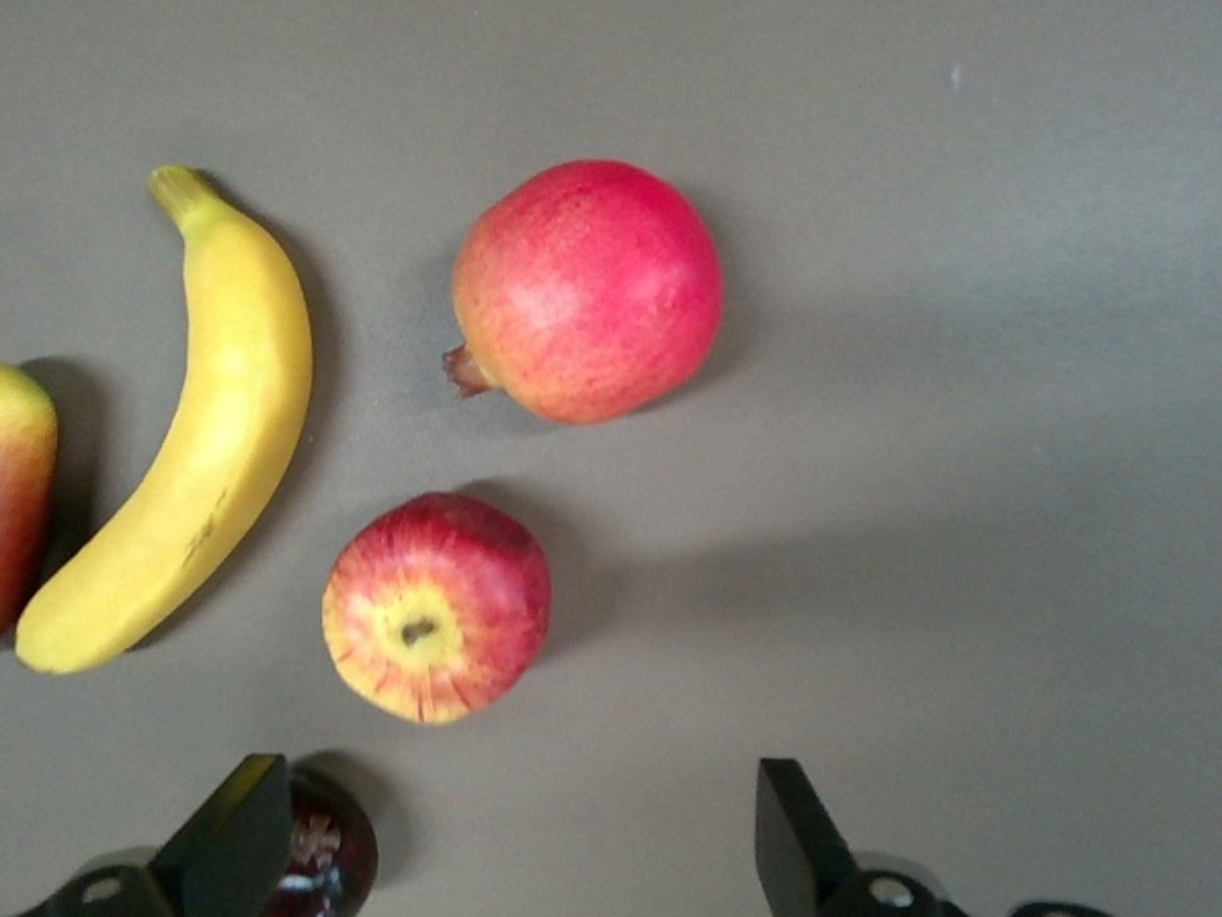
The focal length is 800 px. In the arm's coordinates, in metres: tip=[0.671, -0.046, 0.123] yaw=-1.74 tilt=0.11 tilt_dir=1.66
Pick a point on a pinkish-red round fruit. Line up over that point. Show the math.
Pinkish-red round fruit: at (587, 277)
Going straight down, the gripper lands at: (583, 628)
Offset right in the image ≈ 0.010 m
Offset up in the image ≈ 0.114 m
Image right, in the arm's axes = (cos(yaw), sin(yaw)) = (cos(-1.74), sin(-1.74)) = (-0.168, -0.986)
Image up, in the arm's axes = (-sin(yaw), cos(yaw)) = (0.986, -0.168)
Move = offset right × image right + offset up × image up = 0.010 × (-0.168, -0.986) + 0.114 × (0.986, -0.168) = (0.111, -0.029) m
Target = tip + move = (0.671, -0.046) + (0.111, -0.029) = (0.782, -0.075) m
Distance to move = √(0.111² + (-0.029)²) = 0.115 m
Lined up already (within 0.02 m)? 0.115 ≥ 0.02, so no
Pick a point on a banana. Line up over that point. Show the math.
Banana: at (218, 470)
Going straight down, the gripper lands at: (583, 628)
Offset right in the image ≈ -0.117 m
Offset up in the image ≈ 0.062 m
Image right, in the arm's axes = (cos(yaw), sin(yaw)) = (cos(-1.74), sin(-1.74)) = (-0.168, -0.986)
Image up, in the arm's axes = (-sin(yaw), cos(yaw)) = (0.986, -0.168)
Move = offset right × image right + offset up × image up = -0.117 × (-0.168, -0.986) + 0.062 × (0.986, -0.168) = (0.081, 0.105) m
Target = tip + move = (0.671, -0.046) + (0.081, 0.105) = (0.752, 0.059) m
Distance to move = √(0.081² + 0.105²) = 0.133 m
Lined up already (within 0.02 m)? 0.133 ≥ 0.02, so no
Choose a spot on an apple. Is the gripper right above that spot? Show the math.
Apple: at (435, 606)
Going straight down, the gripper lands at: (583, 628)
Offset right in the image ≈ -0.037 m
Offset up in the image ≈ 0.023 m
Image right, in the arm's axes = (cos(yaw), sin(yaw)) = (cos(-1.74), sin(-1.74)) = (-0.168, -0.986)
Image up, in the arm's axes = (-sin(yaw), cos(yaw)) = (0.986, -0.168)
Move = offset right × image right + offset up × image up = -0.037 × (-0.168, -0.986) + 0.023 × (0.986, -0.168) = (0.029, 0.033) m
Target = tip + move = (0.671, -0.046) + (0.029, 0.033) = (0.700, -0.013) m
Distance to move = √(0.029² + 0.033²) = 0.044 m
Lined up (within 0.02 m)? 0.044 ≥ 0.02, so no
